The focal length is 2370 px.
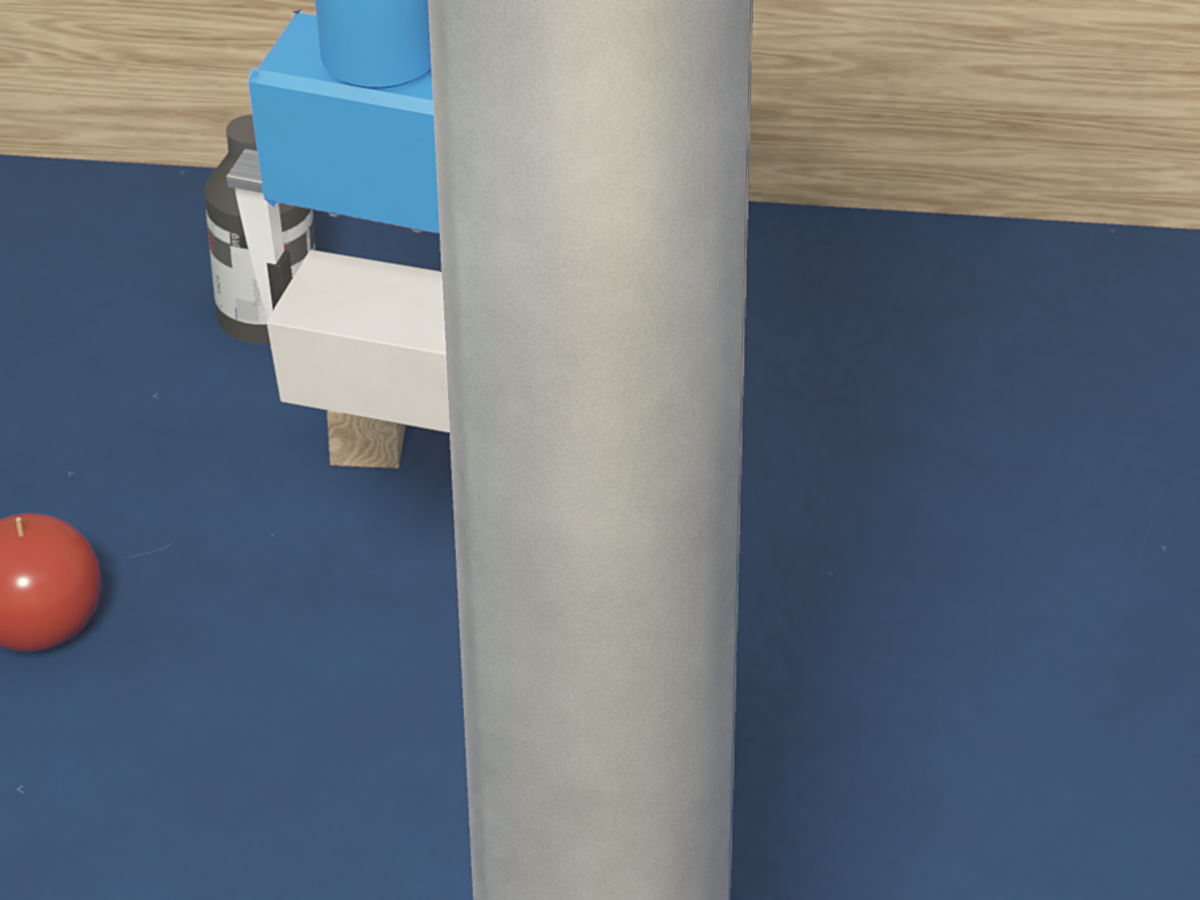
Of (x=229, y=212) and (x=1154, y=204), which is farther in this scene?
(x=1154, y=204)

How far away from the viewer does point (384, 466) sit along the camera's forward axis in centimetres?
130.3

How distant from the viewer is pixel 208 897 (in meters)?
1.075

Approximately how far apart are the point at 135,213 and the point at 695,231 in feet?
3.289

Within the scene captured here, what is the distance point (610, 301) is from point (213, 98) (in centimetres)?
100.3

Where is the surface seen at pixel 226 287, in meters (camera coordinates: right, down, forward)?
(-0.215, -0.094, 1.368)

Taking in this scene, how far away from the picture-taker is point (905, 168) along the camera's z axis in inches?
58.59

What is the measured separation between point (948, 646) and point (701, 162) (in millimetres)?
718

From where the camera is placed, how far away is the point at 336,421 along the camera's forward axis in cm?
128.3

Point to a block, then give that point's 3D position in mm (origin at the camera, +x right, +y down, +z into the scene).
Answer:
[363, 340], at (-95, -44, 948)

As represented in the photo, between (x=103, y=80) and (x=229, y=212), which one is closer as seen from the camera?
(x=229, y=212)

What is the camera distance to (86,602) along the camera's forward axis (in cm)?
117.0

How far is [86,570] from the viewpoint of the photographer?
116.9 centimetres

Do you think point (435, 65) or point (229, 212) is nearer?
point (435, 65)

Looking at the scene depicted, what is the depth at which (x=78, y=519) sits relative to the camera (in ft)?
4.154

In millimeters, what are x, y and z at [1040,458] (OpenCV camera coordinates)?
(246, 5, 1325)

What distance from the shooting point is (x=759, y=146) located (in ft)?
4.874

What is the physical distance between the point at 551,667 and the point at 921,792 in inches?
22.65
